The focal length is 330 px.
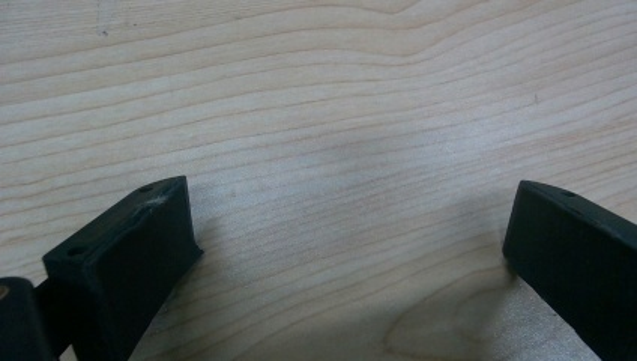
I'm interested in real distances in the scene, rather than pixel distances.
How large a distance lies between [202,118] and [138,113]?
23 mm

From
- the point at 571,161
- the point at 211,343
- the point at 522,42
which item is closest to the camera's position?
the point at 211,343

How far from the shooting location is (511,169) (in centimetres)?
10.9

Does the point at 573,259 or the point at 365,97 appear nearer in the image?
the point at 573,259

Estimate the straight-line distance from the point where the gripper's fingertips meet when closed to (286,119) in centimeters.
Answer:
3.6

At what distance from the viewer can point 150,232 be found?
69 millimetres

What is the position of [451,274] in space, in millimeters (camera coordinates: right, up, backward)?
(39, -27, -94)

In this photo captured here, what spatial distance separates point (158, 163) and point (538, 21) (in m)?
0.16

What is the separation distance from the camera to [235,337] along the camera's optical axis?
0.09m

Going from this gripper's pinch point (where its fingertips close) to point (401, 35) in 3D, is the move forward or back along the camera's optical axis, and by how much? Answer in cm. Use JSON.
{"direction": "forward", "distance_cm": 2.0}

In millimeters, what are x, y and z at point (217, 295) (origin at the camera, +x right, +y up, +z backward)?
(-29, -33, -92)

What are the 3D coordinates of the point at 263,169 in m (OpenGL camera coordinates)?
(-0.018, 0.004, -0.108)

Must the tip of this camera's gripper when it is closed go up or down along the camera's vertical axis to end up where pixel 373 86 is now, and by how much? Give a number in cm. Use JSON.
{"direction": "up", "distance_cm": 4.3}

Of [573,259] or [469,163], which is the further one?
[469,163]

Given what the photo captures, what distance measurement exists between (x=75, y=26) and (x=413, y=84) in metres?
0.14

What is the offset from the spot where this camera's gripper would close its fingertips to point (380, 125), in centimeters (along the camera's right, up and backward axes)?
(1.2, 2.7, -0.2)

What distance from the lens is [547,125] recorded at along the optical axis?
116 mm

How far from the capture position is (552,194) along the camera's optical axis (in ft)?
0.24

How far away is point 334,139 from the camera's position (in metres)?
0.11

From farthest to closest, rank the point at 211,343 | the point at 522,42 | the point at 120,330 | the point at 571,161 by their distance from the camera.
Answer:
the point at 522,42 > the point at 571,161 > the point at 211,343 > the point at 120,330

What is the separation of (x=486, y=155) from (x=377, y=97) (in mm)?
43

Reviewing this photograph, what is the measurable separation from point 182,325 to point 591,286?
0.316ft

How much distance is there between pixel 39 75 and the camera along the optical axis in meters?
0.12

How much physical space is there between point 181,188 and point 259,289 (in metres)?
0.04

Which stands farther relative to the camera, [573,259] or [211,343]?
[211,343]

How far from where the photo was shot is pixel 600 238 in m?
0.06

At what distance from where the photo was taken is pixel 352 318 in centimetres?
9.0
